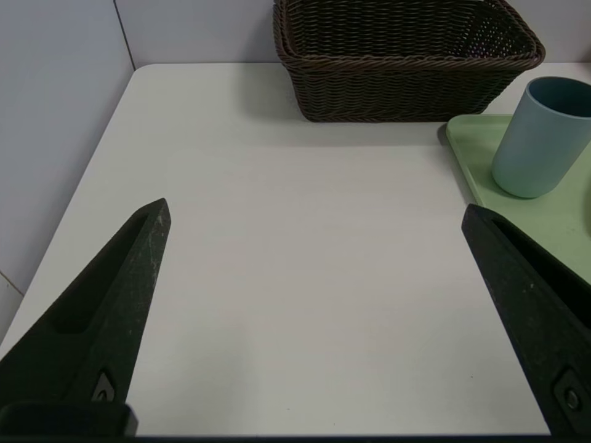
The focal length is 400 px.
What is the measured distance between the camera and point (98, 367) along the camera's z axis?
73mm

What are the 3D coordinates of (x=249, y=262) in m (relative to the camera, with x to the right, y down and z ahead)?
(-0.043, 0.038, 0.367)

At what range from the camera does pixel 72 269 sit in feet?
1.183

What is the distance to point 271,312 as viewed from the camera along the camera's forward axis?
0.333 m

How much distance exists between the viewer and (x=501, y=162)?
416 mm

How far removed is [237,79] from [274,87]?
60 millimetres

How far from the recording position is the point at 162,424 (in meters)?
0.273

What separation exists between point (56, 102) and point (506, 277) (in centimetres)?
46.0

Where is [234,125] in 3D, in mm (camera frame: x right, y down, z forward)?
(-79, -123, 510)

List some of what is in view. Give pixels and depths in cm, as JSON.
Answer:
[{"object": "tray", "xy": [568, 246], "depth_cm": 37.9}, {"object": "brown basket", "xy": [403, 62], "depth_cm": 41.7}]

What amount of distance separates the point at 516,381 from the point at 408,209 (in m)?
0.182

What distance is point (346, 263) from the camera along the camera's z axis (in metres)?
0.368

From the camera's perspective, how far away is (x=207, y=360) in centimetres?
30.3

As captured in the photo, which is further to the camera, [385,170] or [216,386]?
[385,170]

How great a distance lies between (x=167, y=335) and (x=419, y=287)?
0.218 m

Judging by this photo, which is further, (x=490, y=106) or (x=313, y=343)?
(x=490, y=106)

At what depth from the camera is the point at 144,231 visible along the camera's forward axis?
0.343 feet

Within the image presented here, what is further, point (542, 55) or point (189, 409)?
point (542, 55)
